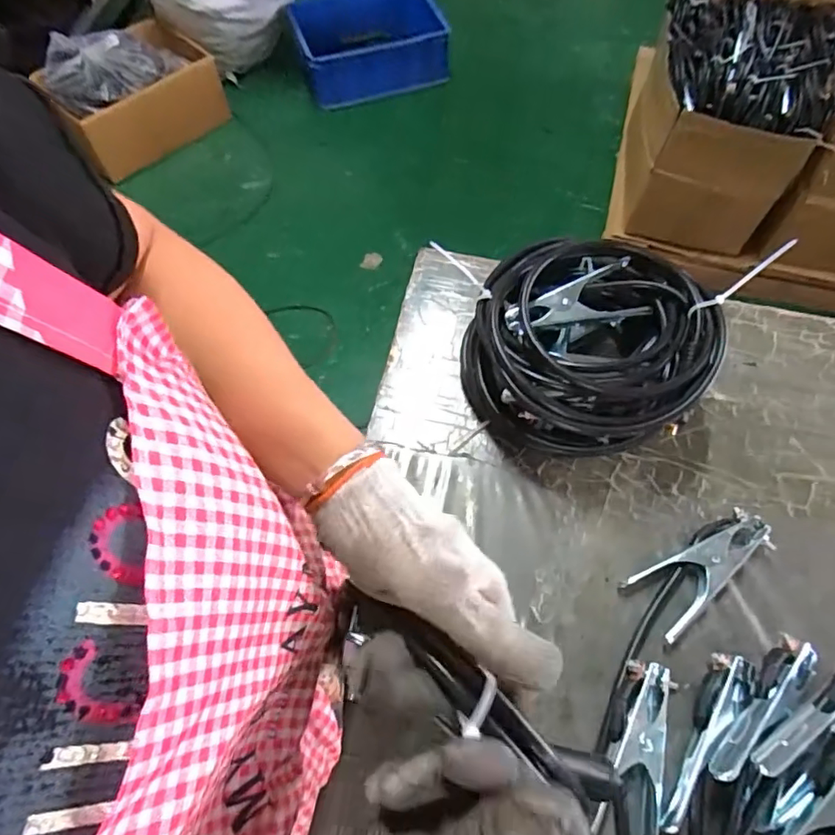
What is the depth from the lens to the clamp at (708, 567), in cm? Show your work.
Edges: (770, 529), (664, 636)
Physical size across the view ~ 12.8 cm
Size in pixels = sqrt((770 - 664)**2 + (636 - 529)**2) = 151 px
Focal length ~ 580 px
Distance = focal length * physical size / size in pixels = 580 * 12.8 / 151 = 49.2 cm
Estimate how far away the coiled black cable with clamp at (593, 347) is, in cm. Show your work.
Edges: (461, 346), (726, 346)
Physical size across the view ~ 24.7 cm
Size in pixels = 726 - 461 = 265 px
Distance = focal length * physical size / size in pixels = 580 * 24.7 / 265 = 54.1 cm
